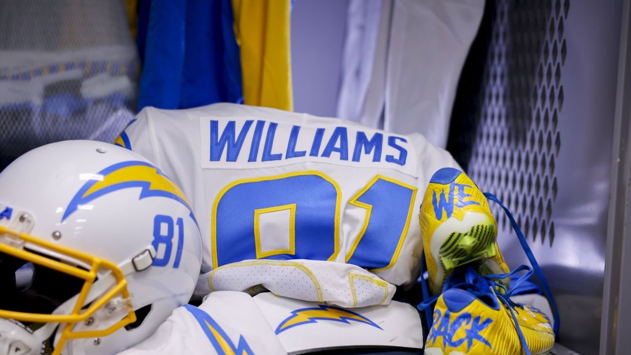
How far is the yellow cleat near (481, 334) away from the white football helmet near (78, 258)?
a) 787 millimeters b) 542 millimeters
b) 542 millimeters
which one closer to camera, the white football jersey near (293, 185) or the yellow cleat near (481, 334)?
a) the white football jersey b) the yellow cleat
b) the yellow cleat
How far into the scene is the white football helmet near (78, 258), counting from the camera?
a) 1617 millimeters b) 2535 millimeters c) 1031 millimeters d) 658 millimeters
c) 1031 millimeters
